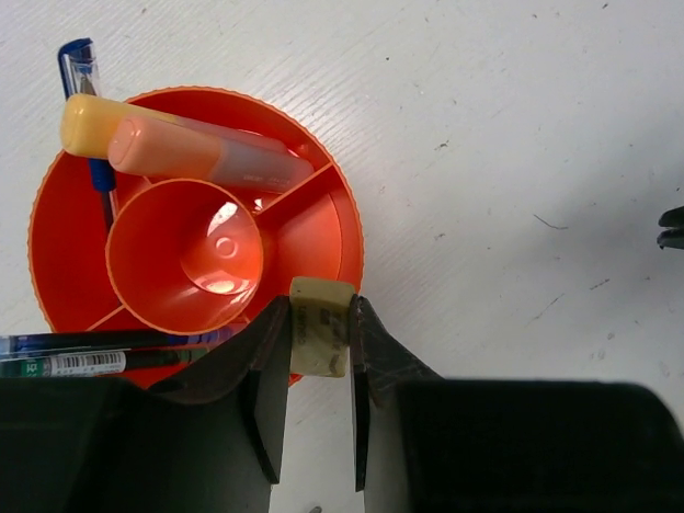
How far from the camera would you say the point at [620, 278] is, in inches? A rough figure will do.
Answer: 12
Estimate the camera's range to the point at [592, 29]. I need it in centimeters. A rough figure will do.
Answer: 30
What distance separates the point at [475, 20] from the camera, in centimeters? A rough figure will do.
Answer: 29
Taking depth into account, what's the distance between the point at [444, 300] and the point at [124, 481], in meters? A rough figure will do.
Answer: 0.28
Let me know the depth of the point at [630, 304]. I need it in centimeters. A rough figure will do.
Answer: 32
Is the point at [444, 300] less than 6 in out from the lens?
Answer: no
